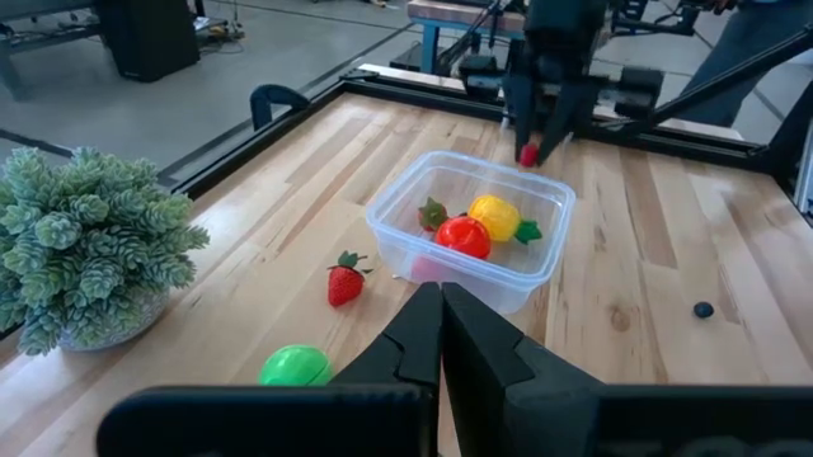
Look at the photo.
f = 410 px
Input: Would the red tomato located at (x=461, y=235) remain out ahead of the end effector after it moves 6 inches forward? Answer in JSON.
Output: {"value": true}
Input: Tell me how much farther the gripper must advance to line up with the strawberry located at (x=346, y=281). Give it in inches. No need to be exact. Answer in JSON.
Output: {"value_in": 9}
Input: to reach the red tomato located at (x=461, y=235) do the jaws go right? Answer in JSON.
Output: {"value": true}
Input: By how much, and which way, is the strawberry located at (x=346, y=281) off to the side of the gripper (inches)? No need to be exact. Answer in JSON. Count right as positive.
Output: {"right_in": -3}
